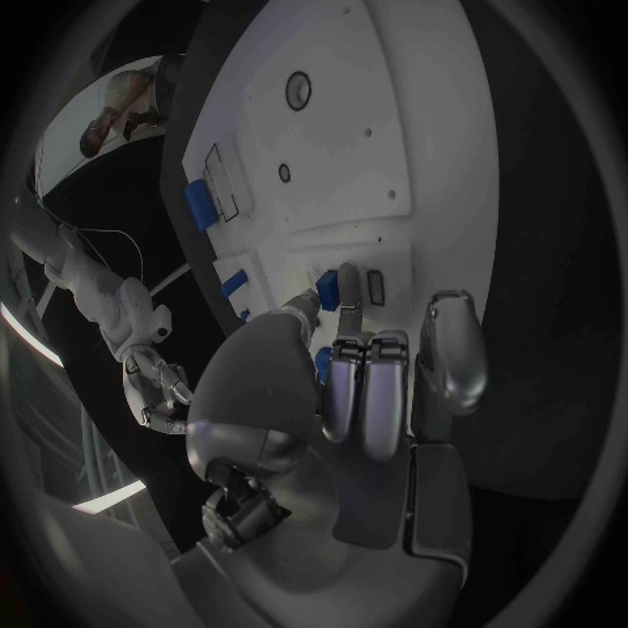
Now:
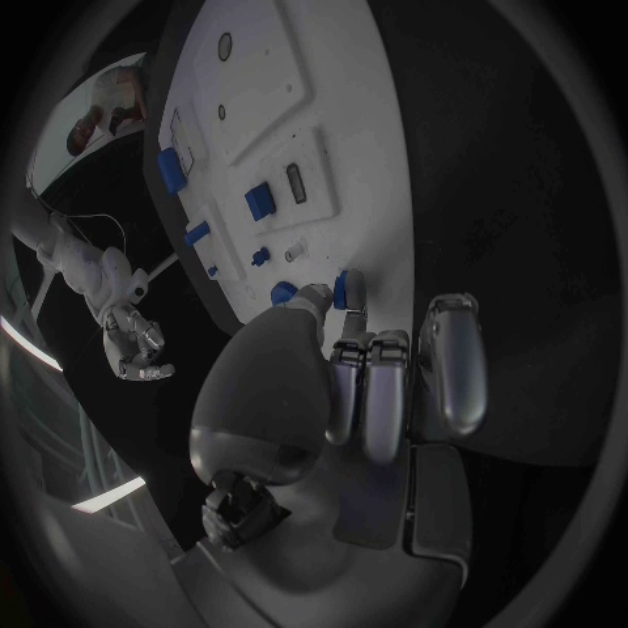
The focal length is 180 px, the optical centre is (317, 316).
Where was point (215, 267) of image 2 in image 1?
[247, 311]
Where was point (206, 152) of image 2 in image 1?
[251, 203]
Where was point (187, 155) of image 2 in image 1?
[229, 202]
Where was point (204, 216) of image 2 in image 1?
[242, 265]
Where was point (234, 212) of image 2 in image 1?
[282, 273]
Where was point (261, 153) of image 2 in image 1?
[331, 235]
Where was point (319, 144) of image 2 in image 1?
[411, 263]
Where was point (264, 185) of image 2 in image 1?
[336, 275]
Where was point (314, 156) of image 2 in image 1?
[405, 275]
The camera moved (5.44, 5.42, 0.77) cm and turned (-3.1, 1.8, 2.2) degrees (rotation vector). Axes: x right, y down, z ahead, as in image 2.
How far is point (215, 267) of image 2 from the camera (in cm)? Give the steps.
In image 1: (247, 311)
Lens distortion: too large to triangulate
Depth ≈ 29.3 cm
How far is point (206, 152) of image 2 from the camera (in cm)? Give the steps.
In image 1: (251, 203)
Lens distortion: too large to triangulate
Depth ≈ 15.8 cm
